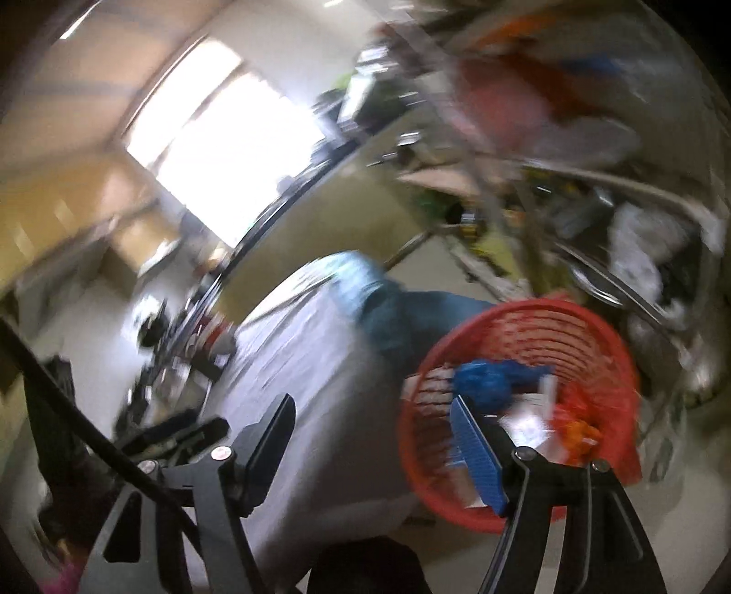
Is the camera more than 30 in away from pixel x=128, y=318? Yes
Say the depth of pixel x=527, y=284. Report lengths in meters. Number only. 0.511
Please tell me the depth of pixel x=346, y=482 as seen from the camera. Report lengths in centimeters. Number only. 26.7
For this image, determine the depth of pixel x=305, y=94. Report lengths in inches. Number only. 61.6
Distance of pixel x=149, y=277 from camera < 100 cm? No
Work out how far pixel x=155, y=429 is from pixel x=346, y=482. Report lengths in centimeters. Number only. 20.0
